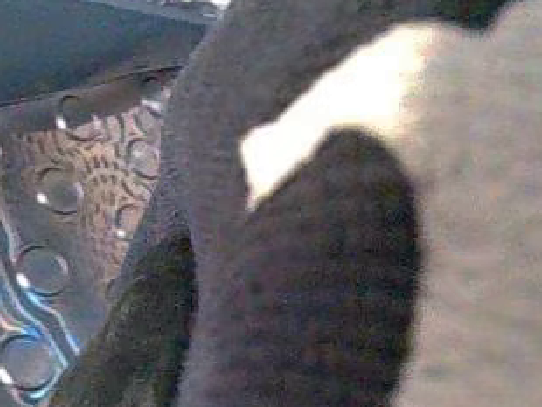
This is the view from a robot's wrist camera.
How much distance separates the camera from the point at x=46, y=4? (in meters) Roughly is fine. 0.26
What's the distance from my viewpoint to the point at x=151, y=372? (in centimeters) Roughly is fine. 6
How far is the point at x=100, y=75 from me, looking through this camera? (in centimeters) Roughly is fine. 35
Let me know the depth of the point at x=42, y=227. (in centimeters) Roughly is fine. 32
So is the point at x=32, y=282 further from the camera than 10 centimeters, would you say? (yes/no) yes
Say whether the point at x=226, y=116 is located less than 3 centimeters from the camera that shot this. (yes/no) no
